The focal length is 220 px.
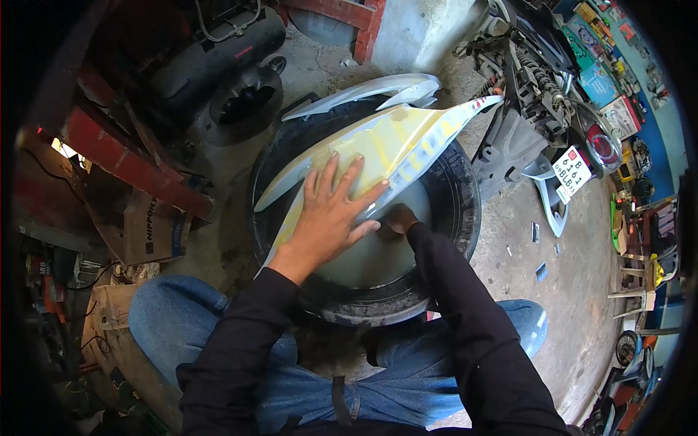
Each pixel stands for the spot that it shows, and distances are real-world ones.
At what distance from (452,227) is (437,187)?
0.108 metres

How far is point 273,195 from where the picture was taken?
0.358m

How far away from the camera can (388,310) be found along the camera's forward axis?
40.1 centimetres

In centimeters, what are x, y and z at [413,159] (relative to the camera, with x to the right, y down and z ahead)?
(9.7, -10.5, 34.1)

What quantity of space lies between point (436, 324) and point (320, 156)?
0.439 meters

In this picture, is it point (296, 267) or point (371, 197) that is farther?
point (371, 197)

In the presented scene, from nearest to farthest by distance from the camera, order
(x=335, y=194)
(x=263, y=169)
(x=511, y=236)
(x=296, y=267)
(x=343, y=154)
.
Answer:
1. (x=296, y=267)
2. (x=335, y=194)
3. (x=343, y=154)
4. (x=263, y=169)
5. (x=511, y=236)

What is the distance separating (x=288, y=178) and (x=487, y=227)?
0.696 m

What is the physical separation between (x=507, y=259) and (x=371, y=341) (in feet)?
1.908

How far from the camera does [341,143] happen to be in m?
0.341

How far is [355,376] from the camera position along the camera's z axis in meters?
0.567

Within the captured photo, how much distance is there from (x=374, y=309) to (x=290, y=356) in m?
0.242

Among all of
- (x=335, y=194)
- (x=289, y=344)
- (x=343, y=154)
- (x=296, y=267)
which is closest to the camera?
(x=296, y=267)

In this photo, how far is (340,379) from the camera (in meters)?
0.350

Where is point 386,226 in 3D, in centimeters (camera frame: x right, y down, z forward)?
(8.0, 0.2, 53.6)

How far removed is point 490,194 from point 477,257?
226 mm

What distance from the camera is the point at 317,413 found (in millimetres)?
279

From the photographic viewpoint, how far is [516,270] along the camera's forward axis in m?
0.691

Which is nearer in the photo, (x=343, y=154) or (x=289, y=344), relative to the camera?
(x=343, y=154)

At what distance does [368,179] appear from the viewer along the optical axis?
1.106 ft

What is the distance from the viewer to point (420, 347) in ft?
1.406

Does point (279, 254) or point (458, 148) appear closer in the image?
point (279, 254)

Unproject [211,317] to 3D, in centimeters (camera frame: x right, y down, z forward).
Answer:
(-20.5, 13.3, 25.7)
